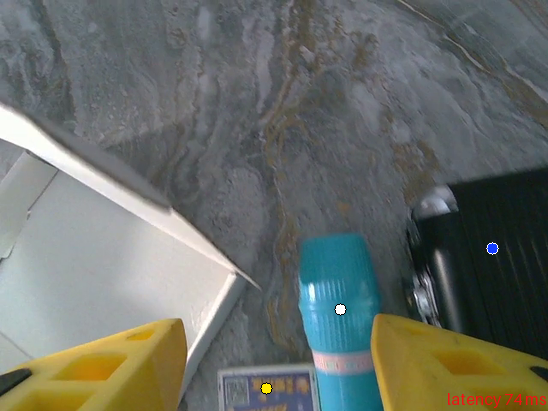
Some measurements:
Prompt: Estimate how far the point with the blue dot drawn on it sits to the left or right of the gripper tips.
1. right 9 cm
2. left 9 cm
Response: 1

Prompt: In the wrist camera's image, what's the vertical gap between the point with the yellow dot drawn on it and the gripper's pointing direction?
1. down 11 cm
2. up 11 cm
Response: 1

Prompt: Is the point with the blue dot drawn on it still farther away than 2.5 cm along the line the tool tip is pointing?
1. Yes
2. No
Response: 1

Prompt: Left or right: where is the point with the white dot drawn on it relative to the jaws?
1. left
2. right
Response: 2

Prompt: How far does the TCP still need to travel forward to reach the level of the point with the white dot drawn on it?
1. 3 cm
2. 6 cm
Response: 2

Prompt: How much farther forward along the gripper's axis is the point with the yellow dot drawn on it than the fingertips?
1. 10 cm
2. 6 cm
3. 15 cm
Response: 2

